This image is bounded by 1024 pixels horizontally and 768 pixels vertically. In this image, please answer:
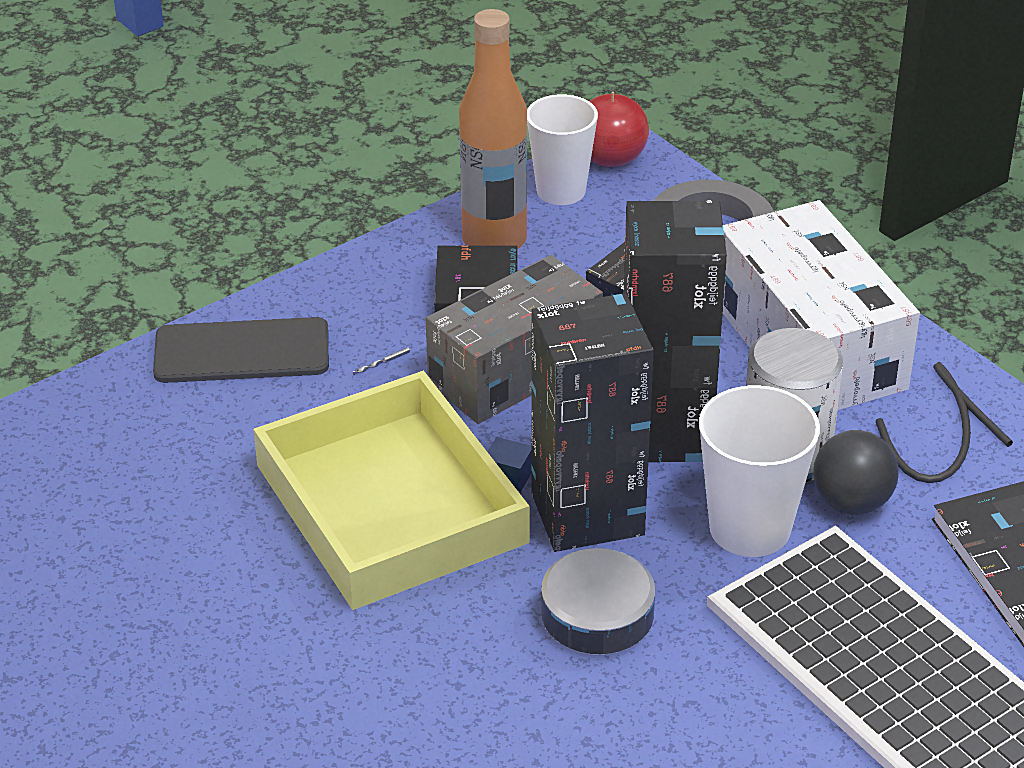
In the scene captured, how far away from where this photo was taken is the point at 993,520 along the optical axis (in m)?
1.748

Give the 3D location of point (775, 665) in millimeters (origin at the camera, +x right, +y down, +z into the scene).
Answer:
(194, 207, 1648)

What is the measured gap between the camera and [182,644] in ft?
5.492

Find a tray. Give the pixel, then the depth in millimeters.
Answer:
(391, 488), 1798 millimeters

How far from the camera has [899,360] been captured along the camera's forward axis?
1.863m

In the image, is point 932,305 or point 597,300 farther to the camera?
point 932,305

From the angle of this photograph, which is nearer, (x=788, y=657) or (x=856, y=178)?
(x=788, y=657)

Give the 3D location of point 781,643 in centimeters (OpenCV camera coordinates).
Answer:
(19.9, 19.1, 164.9)

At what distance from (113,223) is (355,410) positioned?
171.4 centimetres

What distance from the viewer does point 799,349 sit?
1.760 metres

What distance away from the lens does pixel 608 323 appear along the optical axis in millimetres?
1658

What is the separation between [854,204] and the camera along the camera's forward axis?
136.99 inches

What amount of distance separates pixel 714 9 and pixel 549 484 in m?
2.345

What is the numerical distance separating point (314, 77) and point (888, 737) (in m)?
2.388

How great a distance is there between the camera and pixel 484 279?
1.964m

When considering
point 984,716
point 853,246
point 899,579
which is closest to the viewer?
point 984,716

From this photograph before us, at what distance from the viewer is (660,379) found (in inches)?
69.50

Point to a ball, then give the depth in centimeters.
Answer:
(856,472), 173.2 centimeters

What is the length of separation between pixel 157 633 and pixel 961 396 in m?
0.694
